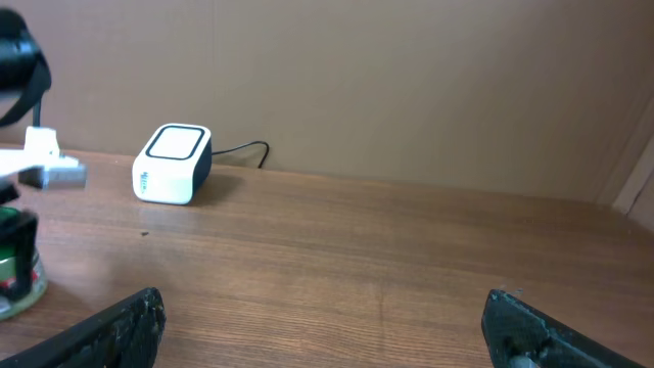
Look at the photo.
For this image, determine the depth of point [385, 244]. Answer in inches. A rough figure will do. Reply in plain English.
From the lens, point [385, 244] is about 18 inches away.
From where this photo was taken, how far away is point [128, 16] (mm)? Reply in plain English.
The camera is separated from point [128, 16] by 543 millimetres.
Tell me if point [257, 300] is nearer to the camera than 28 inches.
yes
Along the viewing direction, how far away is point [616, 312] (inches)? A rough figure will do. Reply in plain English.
Looking through the camera, point [616, 312] is about 15 inches away.
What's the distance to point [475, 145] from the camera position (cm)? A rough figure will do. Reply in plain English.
Looking through the camera, point [475, 145] is about 61 centimetres away.
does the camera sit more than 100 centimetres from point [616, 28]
no
